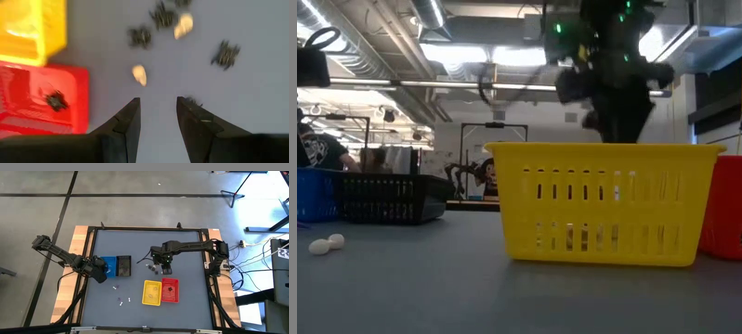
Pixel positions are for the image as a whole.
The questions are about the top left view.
Find the depth of the black spider @ (55, 100). A rough figure will do.
Answer:
Looks like 206 mm.
Find the depth of pixel (51, 20). A rough figure will do.
Answer:
Looks like 137 mm.
Find the depth of pixel (259, 29). A rough figure will do.
Answer:
Looks like 160 mm.
